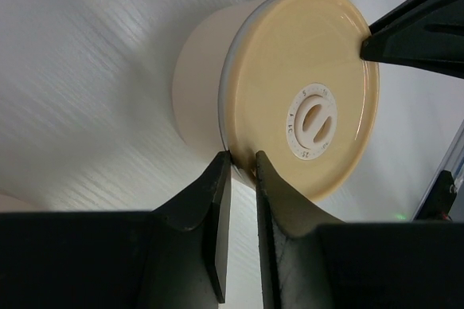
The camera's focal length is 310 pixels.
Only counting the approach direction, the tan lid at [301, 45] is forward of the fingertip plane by 43 millimetres.
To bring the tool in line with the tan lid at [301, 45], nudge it right.
